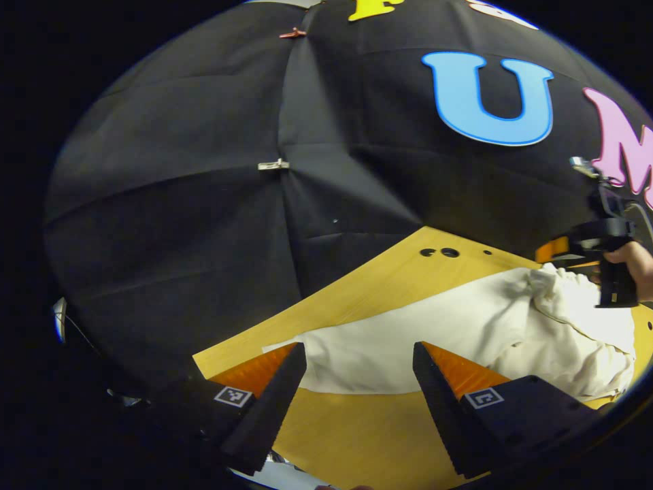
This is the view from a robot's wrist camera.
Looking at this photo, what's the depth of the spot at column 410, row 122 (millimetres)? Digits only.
477
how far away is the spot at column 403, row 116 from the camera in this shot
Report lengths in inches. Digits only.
18.8
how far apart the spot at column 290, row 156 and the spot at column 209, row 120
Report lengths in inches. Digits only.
12.1
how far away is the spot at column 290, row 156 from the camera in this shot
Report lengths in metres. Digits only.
0.633
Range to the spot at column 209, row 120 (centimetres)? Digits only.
47.6
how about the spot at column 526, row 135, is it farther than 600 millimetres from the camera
no
